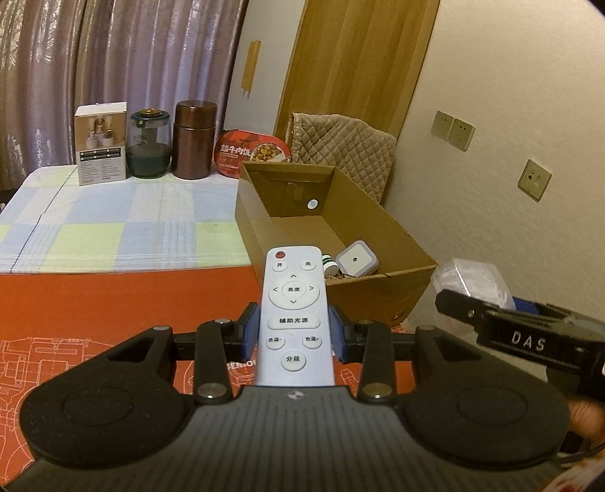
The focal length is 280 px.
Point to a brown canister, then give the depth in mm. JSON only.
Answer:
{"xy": [195, 140], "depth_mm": 642}

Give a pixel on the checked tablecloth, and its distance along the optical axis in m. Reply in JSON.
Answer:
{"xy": [114, 212], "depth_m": 0.509}

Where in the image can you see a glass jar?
(148, 146)

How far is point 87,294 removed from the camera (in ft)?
1.112

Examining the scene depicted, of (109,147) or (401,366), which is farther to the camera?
(109,147)

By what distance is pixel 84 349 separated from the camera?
271mm

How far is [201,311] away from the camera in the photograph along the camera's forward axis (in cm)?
38.4

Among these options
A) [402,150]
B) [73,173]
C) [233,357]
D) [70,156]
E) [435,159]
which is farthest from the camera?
[70,156]

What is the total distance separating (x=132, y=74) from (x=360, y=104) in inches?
46.38

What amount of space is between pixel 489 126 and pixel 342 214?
1.883ft

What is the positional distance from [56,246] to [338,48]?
887 millimetres

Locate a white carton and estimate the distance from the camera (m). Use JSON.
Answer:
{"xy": [101, 143], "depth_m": 0.525}

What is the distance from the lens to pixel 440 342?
83 mm

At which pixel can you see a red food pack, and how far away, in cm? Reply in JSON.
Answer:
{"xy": [252, 153], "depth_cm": 71.8}

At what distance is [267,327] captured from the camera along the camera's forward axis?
145 mm

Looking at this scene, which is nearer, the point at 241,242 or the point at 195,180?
the point at 241,242

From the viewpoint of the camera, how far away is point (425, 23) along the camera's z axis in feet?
2.361

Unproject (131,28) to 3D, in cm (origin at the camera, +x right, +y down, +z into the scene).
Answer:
(-84.6, -109.4, 95.7)

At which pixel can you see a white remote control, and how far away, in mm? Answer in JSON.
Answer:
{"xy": [294, 314], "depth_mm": 150}

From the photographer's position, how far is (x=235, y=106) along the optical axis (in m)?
1.244

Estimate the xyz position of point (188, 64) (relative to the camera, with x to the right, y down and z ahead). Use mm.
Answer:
(-557, -919, 1188)

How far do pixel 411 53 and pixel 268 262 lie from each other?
100.9cm

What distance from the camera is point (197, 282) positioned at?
427 millimetres
